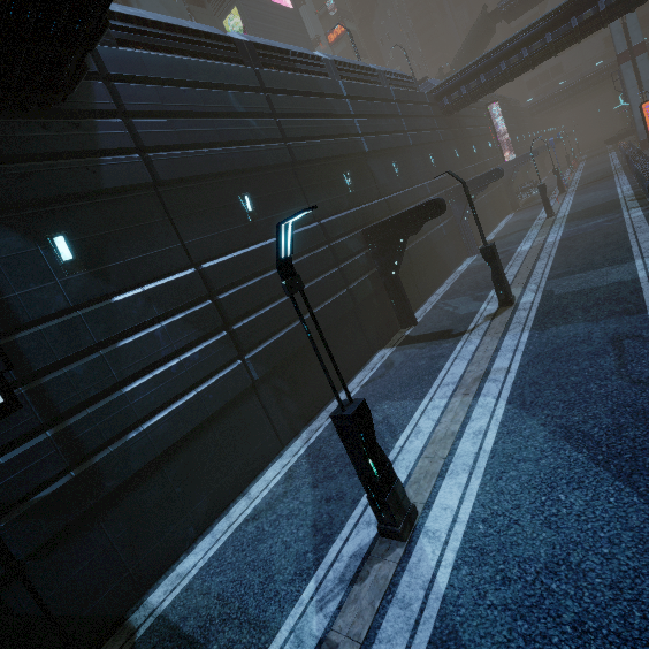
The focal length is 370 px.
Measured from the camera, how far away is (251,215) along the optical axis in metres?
11.9

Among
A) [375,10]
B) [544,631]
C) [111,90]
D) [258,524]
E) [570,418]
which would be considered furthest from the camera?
[375,10]

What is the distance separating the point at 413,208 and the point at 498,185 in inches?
1113

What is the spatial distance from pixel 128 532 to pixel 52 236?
6.38m

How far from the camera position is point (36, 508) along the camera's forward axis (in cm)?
652

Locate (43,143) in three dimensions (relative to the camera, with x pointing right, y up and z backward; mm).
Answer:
(-6016, 3884, -7545)

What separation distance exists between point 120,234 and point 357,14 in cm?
8320

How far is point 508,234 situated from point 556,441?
81.8 feet

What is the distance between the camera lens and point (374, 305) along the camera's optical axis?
16.4 meters

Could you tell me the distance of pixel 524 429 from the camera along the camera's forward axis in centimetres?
780

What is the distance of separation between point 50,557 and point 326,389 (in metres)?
8.37

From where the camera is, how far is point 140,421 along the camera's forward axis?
816 centimetres

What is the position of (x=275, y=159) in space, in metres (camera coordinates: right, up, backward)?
(-1.76, 5.95, -12.98)

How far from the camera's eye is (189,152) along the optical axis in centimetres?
1028

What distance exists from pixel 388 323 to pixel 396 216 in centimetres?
476

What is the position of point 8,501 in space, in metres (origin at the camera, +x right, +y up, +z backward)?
(-5.44, -3.03, -6.26)

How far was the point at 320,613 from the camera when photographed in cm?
584

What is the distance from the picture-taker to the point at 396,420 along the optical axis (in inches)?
399

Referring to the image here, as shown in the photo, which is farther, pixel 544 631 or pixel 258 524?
pixel 258 524

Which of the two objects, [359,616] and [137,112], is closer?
[359,616]

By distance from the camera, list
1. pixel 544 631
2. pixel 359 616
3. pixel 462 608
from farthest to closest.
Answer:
pixel 359 616 → pixel 462 608 → pixel 544 631

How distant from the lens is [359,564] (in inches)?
253
